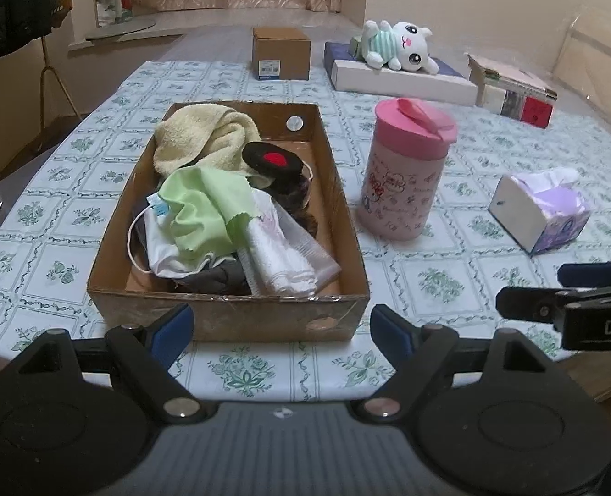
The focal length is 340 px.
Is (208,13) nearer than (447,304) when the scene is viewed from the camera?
No

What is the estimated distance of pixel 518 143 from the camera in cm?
61.8

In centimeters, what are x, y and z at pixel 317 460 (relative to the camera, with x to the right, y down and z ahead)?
(0.3, 3.6, 5.0)

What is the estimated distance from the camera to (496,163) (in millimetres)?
546

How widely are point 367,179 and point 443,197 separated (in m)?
0.150

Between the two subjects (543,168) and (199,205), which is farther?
(543,168)

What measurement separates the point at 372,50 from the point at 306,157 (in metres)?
0.400

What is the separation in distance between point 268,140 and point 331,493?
0.505 meters

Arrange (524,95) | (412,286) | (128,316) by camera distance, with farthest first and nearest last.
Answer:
(524,95)
(412,286)
(128,316)

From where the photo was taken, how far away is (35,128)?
1.247m

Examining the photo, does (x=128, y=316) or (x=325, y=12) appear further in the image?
(x=325, y=12)

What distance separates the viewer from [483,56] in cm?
143.7

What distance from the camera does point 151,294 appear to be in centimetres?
22.6

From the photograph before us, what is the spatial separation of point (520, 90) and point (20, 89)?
1.913 m

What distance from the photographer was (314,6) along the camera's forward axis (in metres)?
1.814

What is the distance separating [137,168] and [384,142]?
0.259m

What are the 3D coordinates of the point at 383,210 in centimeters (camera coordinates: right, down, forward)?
(8.6, -4.1, 37.0)

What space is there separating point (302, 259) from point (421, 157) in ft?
0.504

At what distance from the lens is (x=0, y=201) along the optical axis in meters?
0.371

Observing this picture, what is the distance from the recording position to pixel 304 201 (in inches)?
14.76

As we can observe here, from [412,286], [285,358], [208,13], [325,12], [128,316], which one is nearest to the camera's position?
[128,316]

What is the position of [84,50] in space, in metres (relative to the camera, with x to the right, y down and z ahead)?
(-1.118, -0.995, 1.253)

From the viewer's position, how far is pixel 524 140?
25.08 inches
